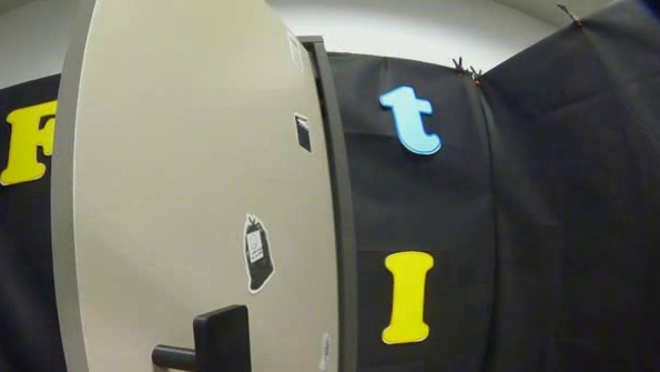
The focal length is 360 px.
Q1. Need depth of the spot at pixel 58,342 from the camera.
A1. about 23.0 inches

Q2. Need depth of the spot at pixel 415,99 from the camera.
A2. about 47.4 inches

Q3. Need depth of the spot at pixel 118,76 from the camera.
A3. about 5.5 inches

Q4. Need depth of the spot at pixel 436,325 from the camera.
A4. about 41.9 inches

